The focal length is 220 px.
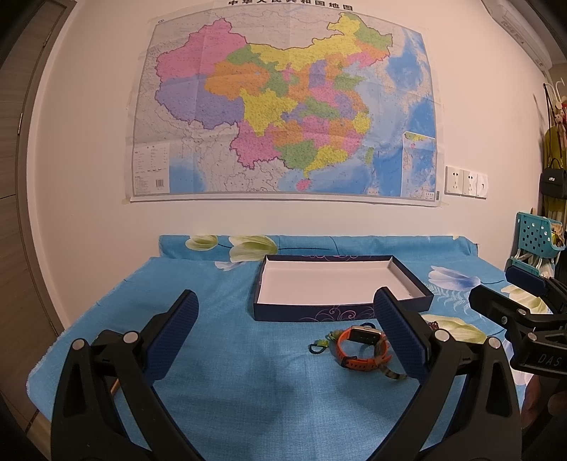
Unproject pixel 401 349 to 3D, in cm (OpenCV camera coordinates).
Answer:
(4.8, 5.0, 7.1)

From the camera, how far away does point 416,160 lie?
0.520 metres

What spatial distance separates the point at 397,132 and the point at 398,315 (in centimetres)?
57.8

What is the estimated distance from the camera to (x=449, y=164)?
1.710ft

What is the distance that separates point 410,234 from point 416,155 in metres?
0.236

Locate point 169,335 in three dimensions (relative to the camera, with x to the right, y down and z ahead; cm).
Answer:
(-4.7, 4.4, 7.2)

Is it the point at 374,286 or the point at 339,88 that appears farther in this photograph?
the point at 339,88

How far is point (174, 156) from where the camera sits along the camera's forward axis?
503 millimetres

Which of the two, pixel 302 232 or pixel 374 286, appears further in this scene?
pixel 302 232

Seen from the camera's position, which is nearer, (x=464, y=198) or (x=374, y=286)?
(x=374, y=286)

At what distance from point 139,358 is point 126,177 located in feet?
2.129

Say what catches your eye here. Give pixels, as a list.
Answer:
- teal perforated basket (538,235)

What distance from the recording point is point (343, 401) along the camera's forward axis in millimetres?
164

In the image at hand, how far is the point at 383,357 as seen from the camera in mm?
208

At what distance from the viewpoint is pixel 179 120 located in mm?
479

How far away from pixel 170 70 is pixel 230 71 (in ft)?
0.618

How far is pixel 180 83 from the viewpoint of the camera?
0.451 metres

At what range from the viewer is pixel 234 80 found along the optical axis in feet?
1.498
